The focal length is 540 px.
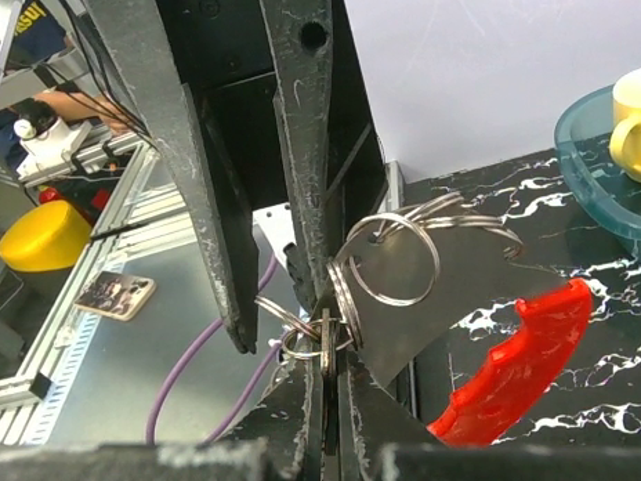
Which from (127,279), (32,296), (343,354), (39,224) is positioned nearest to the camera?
(343,354)

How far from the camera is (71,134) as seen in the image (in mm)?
1328

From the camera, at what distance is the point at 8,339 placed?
2.251m

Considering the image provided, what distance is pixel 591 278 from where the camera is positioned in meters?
0.525

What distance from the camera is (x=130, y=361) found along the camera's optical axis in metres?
0.708

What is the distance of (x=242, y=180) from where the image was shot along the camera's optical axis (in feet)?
0.659

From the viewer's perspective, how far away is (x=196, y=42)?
0.174 meters

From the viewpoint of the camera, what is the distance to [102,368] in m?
0.719

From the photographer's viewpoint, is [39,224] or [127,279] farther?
[39,224]

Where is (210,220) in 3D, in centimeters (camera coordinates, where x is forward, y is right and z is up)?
(15.7, -3.1, 0.6)

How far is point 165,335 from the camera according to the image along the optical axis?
718 millimetres

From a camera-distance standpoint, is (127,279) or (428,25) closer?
(428,25)

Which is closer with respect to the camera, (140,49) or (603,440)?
(140,49)

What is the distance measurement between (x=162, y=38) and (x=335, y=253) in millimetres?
80

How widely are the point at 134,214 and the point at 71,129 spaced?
18.97 inches

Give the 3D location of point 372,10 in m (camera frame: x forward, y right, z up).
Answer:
(0.666, 0.063, 0.275)

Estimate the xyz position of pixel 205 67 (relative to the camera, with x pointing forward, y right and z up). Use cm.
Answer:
(17.8, -3.7, 5.5)

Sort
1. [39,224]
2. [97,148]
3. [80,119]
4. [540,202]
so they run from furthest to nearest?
[39,224]
[80,119]
[97,148]
[540,202]

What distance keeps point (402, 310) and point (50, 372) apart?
74.8cm

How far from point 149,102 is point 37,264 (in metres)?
2.317

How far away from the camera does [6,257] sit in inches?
88.79

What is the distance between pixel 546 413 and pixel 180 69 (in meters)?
0.415

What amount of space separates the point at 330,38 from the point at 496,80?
0.616 meters
